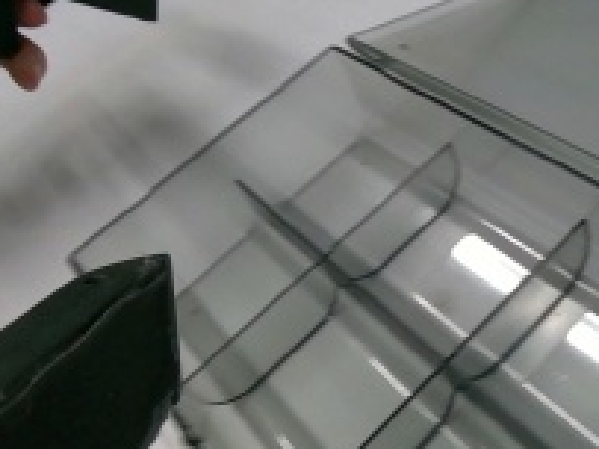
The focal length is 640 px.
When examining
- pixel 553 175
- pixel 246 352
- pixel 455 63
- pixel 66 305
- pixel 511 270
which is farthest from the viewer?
pixel 455 63

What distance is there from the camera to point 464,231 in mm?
223

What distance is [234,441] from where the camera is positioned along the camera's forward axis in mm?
214

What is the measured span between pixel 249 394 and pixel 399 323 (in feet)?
0.184

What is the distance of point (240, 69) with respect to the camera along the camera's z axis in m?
0.354

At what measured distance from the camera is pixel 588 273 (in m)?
0.192

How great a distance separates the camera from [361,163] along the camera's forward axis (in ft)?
0.876

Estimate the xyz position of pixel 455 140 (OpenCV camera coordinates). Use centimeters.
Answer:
(5.5, -2.9, 21.8)

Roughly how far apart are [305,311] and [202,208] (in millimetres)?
56

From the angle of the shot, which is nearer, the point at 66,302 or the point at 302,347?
the point at 66,302

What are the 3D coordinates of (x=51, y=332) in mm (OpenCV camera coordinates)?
(-25, 11, 71)

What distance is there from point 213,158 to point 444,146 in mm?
83

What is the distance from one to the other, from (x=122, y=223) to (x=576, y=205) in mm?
151

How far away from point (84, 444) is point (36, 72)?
10.14 inches

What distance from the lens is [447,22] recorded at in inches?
12.01

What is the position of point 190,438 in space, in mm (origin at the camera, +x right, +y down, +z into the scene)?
(-35, 70, 220)

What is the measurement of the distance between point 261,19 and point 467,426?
0.272 metres

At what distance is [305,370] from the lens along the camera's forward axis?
21.7 cm

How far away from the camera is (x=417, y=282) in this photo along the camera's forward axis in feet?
0.718

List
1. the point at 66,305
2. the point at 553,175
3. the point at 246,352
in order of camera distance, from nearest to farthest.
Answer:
1. the point at 66,305
2. the point at 553,175
3. the point at 246,352

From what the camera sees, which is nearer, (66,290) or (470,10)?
(66,290)

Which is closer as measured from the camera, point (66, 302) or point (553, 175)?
point (66, 302)

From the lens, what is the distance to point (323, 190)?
26.7cm
